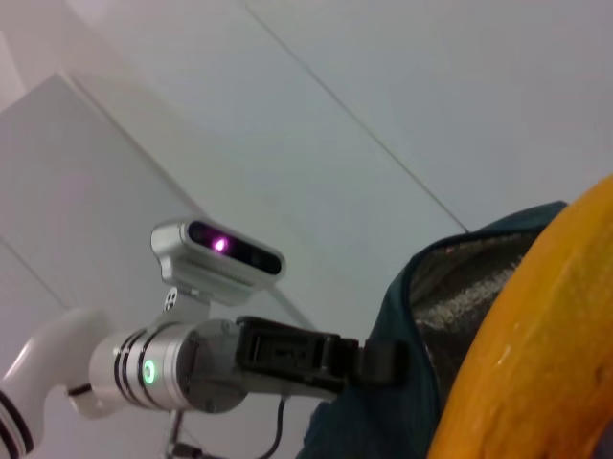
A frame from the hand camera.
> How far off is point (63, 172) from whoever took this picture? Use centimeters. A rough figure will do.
Approximately 127 cm
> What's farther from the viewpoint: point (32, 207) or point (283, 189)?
Point (32, 207)
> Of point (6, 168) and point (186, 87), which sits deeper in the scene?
Point (6, 168)
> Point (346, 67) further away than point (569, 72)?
Yep
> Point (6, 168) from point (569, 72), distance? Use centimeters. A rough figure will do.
Approximately 120 cm
